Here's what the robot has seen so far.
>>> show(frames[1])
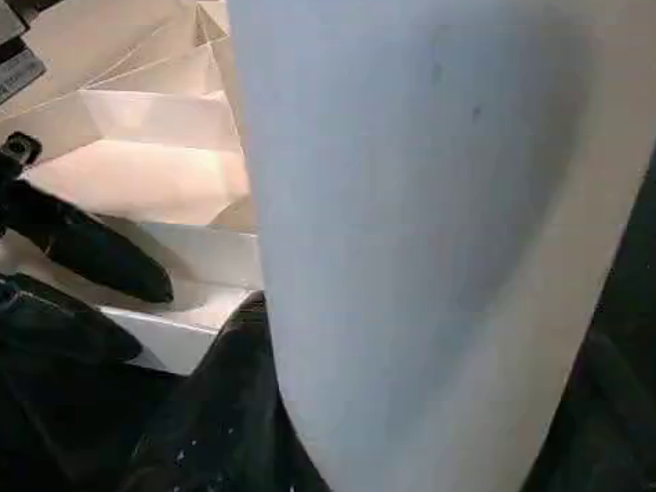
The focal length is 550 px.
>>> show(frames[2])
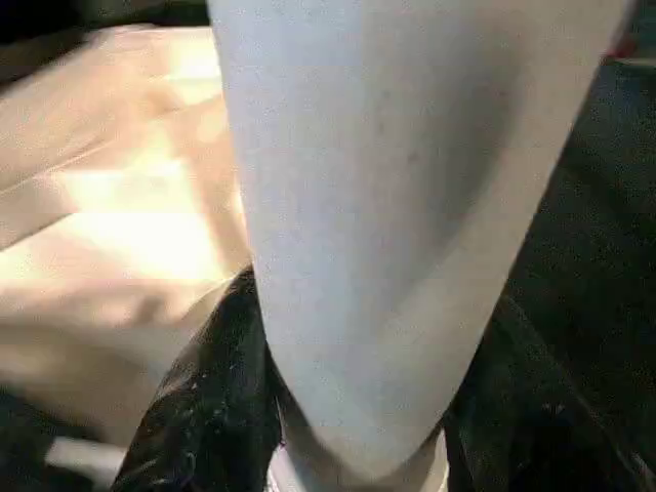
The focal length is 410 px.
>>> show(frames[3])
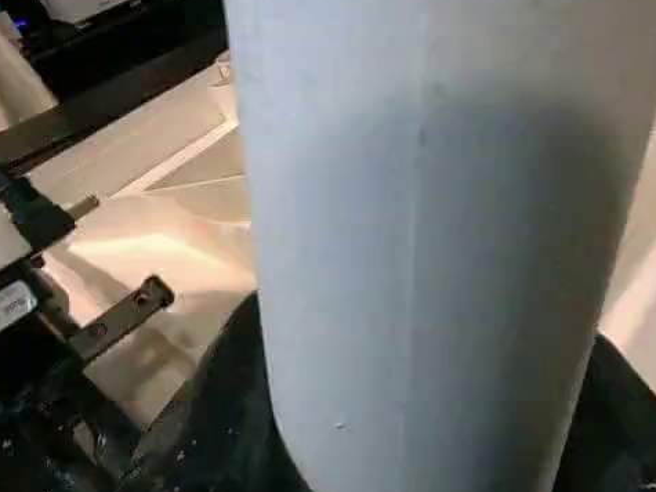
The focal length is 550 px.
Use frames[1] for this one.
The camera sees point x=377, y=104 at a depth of 4.5 centimeters.
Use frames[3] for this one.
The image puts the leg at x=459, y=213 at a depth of 4.6 centimeters.
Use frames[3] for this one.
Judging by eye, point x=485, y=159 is 4.4 centimeters from the camera.
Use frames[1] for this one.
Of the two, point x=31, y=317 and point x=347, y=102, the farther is point x=31, y=317.
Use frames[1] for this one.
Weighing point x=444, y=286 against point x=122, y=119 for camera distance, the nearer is point x=444, y=286.
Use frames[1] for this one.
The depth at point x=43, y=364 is 25.1 centimeters.
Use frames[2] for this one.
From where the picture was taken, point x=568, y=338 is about 22.0 centimeters away.
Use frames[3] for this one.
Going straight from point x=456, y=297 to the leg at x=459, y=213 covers 0.8 centimeters.
